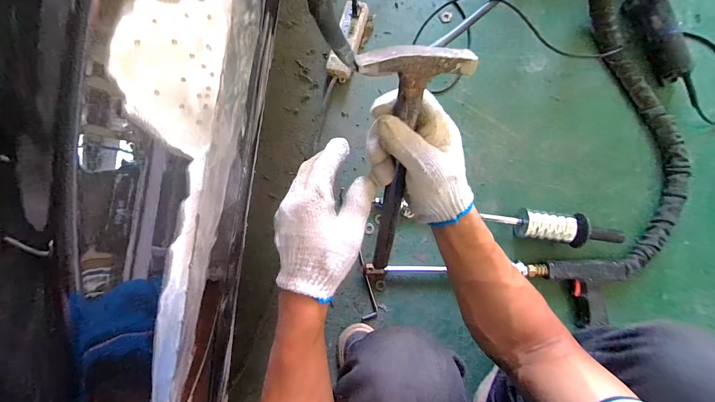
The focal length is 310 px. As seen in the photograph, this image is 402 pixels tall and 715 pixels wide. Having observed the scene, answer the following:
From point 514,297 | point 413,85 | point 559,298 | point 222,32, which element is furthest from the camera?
point 559,298

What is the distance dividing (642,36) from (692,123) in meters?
0.24

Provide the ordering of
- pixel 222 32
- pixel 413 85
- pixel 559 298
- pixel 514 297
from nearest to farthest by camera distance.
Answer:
pixel 222 32, pixel 413 85, pixel 514 297, pixel 559 298

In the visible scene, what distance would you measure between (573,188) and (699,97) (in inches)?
13.88

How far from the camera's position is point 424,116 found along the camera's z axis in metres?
0.29

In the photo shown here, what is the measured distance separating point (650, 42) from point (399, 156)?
87.3 centimetres

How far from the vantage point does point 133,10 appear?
0.393 feet

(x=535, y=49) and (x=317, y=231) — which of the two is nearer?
(x=317, y=231)

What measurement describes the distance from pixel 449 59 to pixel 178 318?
0.26 metres

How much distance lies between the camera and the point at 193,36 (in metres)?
0.14

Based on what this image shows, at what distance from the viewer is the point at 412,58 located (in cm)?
24.7

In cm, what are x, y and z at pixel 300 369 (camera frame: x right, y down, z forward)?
(-5.3, 15.9, 29.2)

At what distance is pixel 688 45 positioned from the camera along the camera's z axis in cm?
70.3

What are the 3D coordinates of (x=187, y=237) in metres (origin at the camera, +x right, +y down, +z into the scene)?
(-0.082, 0.018, 0.150)

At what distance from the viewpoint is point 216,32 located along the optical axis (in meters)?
0.15

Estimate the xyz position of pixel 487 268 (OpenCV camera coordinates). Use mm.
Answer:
(144, 75, 344)

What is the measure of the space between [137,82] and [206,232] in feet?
0.26

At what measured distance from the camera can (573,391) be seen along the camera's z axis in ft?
0.95

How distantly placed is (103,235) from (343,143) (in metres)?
0.23

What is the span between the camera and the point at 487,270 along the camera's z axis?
0.34 meters

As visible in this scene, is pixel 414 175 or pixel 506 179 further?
pixel 506 179

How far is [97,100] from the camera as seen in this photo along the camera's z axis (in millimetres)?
111
